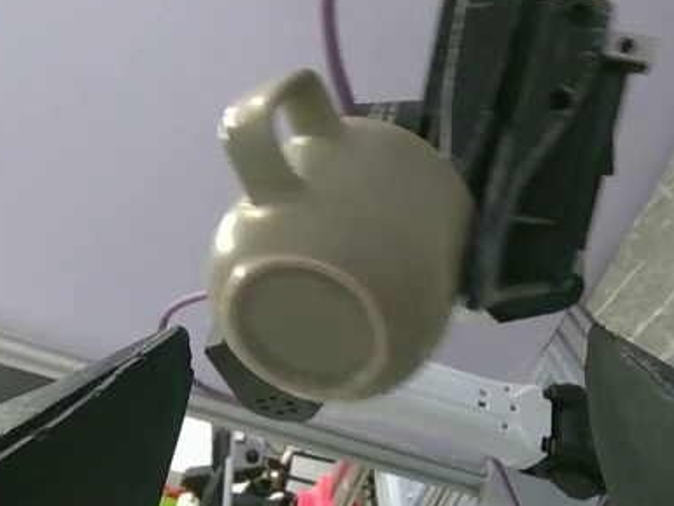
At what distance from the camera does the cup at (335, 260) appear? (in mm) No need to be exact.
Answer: Looks like 150 mm.
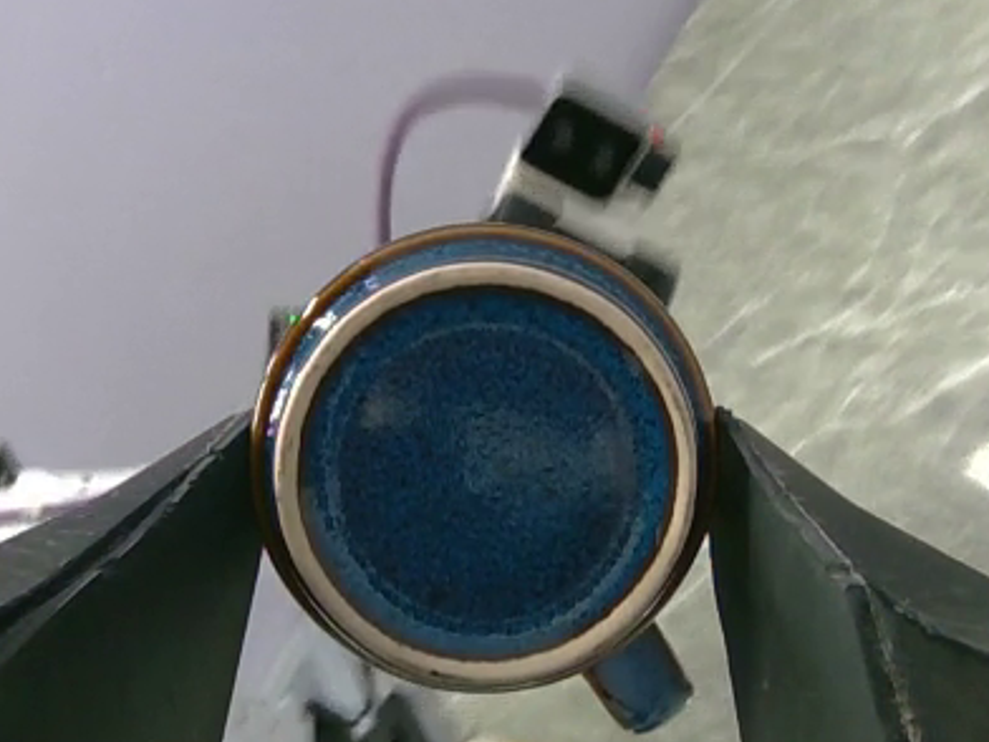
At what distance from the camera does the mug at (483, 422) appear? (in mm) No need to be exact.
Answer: Looks like 127 mm.
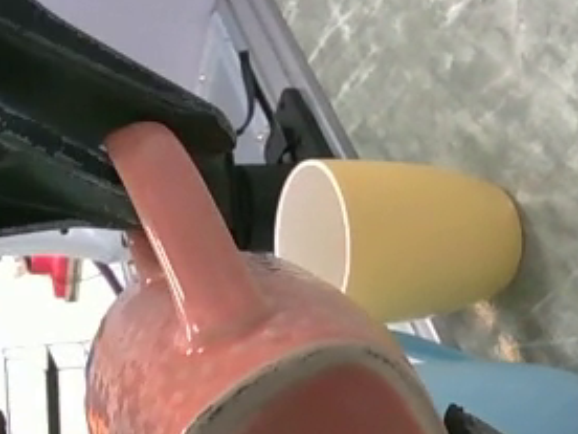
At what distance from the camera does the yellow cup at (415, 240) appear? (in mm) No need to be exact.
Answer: Looks like 368 mm.
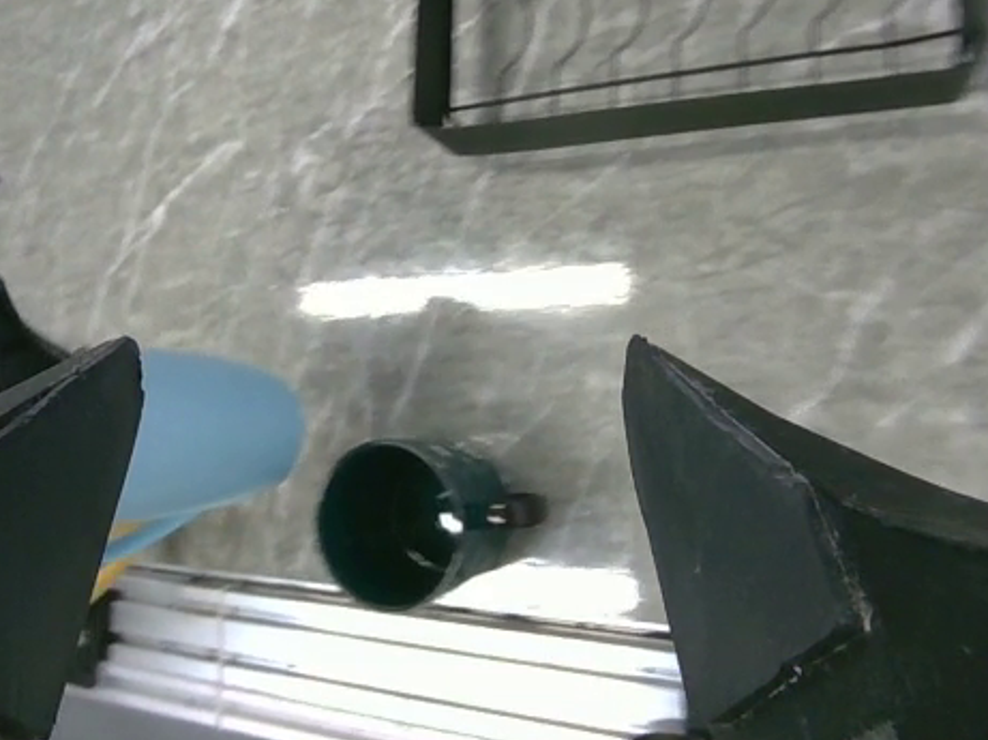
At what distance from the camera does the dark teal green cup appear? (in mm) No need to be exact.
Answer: Looks like 503 mm.
